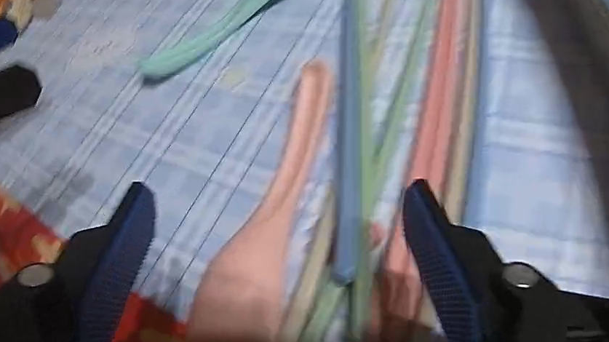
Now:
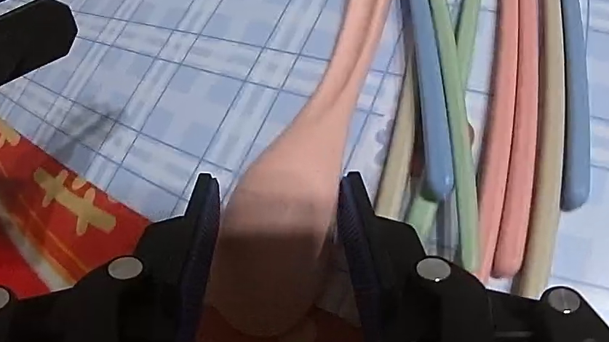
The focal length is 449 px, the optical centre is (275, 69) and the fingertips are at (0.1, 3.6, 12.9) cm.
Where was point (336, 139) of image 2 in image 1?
[280, 235]
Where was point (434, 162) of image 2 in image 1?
[342, 254]
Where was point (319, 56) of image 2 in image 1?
[268, 164]
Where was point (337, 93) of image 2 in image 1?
[282, 197]
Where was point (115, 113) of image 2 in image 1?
[103, 196]
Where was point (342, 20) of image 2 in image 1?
[288, 135]
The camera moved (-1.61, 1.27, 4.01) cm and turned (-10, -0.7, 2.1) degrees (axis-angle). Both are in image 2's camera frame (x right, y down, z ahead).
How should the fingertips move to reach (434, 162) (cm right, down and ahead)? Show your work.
Same point in image 1: (342, 254)
Lens distortion: significant, but it mostly cancels in the depth
Without the rotation = (342, 254) rotated by (10, 0.7, -2.1) degrees = (349, 165)
Parallax in x = 349 - 434 = -85 px
Pixels from centre = 349 - 275 = 74 px
Depth = (focal length * move right - pixels from centre * move ahead) / parallax = (449 * (-1.61) - 74 * 4.01) / (-85) = (-722.89 - 296.74) / (-85) = -1019.63 / (-85) = 12.0 cm
Right of the camera ~ 4.5 cm
Down from the camera ~ 2.6 cm
Offset = (right, down, depth) - fingertips = (4.5, 2.6, 12.0) - (0.1, 3.6, 12.9) = (4.4, -1.0, -0.9) cm
Would closing now pinch that exact spot? maybe
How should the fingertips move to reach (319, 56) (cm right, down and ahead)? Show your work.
Same point in image 1: (268, 164)
Lens distortion: small
Without the rotation = (268, 164) rotated by (10, 0.7, -2.1) degrees = (276, 84)
Parallax in x = 276 - 319 = -43 px
Pixels from centre = 276 - 275 = 1 px
Depth = (focal length * move right - pixels from centre * move ahead) / parallax = (449 * (-1.61) - 1 * 4.01) / (-43) = (-722.89 - 4.01) / (-43) = -726.9 / (-43) = 16.9 cm
Right of the camera = (x - centre x) * depth / focal length = (319 - 275) * 16.9 / 449 = 1.7 cm
Down from the camera = (y - centre y) * depth / focal length = (56 - 69) * 16.9 / 449 = -0.5 cm
Offset = (right, down, depth) - fingertips = (1.7, -0.5, 16.9) - (0.1, 3.6, 12.9) = (1.6, -4.1, 4.0) cm
Would closing now pinch that exact spot? no
